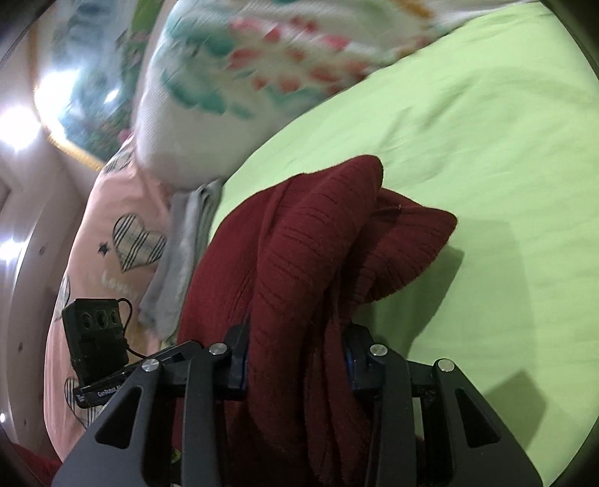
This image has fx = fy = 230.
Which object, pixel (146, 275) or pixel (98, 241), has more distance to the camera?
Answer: pixel (146, 275)
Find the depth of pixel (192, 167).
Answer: 0.589 metres
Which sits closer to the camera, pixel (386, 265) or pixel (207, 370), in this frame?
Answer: pixel (207, 370)
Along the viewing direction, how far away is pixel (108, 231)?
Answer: 0.556 metres
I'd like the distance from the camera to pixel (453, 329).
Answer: 0.117 metres
